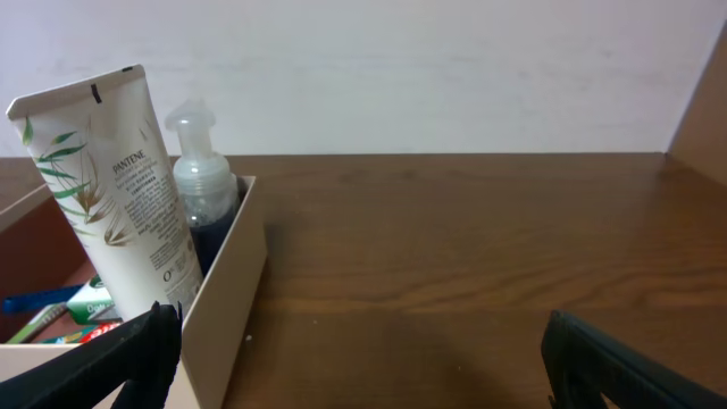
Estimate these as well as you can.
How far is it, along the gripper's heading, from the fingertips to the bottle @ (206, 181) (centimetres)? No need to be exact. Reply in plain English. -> Ignoring sideways offset, the bottle @ (206, 181) is ahead of the fingertips along the gripper's pointing direction by 19 centimetres.
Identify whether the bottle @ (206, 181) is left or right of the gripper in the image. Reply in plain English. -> Horizontally, the bottle @ (206, 181) is offset from the gripper to the left.
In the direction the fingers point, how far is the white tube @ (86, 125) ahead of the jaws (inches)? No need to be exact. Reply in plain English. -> The white tube @ (86, 125) lies ahead of the gripper tips, along the gripper axis, by 4 inches.
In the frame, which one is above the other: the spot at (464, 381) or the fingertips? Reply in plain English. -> In the frame, the fingertips are above the spot at (464, 381).
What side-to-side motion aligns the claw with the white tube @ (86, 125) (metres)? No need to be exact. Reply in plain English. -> The left-right offset of the white tube @ (86, 125) with respect to the end effector is 0.12 metres to the left.
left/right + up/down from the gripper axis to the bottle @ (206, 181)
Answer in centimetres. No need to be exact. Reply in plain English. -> The in-plane displacement from the gripper axis to the bottle @ (206, 181) amounts to 12 centimetres to the left and 3 centimetres down.
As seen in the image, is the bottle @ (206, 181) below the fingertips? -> No.
